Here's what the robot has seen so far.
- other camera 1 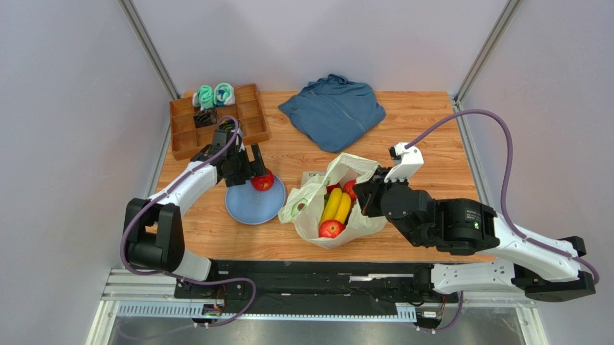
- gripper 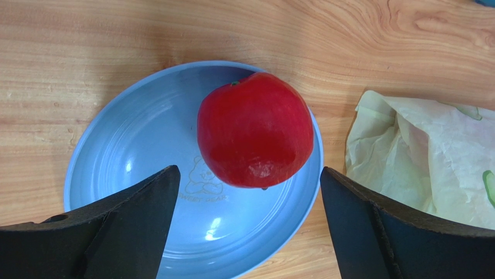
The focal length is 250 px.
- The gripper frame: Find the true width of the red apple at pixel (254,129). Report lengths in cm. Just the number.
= 7.0
